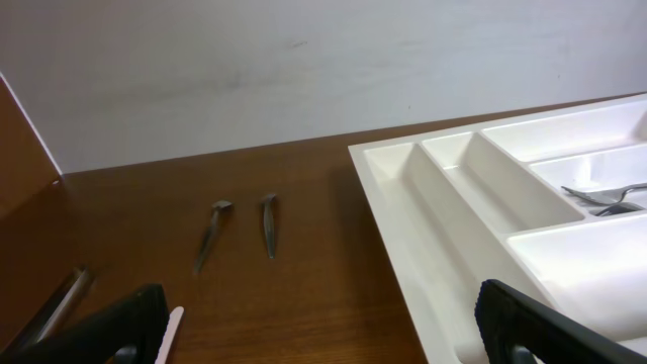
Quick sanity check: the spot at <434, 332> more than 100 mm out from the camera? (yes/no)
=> Yes
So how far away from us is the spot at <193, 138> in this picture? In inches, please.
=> Approx. 24.8 in
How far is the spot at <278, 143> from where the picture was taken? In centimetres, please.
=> Approx. 63.6 cm
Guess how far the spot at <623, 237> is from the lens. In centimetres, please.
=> Approx. 27.1 cm
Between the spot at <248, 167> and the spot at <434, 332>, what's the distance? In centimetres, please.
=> Approx. 42.9 cm
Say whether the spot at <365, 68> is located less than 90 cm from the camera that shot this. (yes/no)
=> Yes
